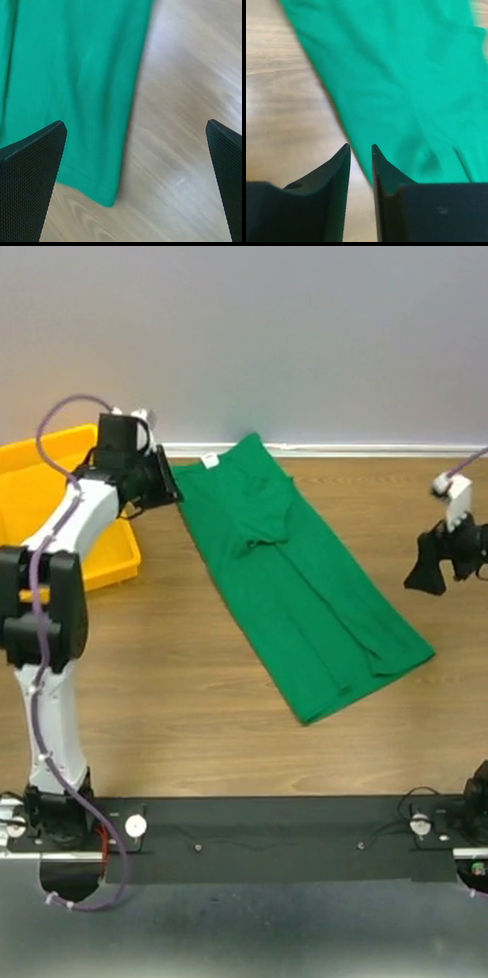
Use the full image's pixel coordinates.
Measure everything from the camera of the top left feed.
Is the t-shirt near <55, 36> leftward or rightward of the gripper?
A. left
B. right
A
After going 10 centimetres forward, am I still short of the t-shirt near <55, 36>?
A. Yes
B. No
A
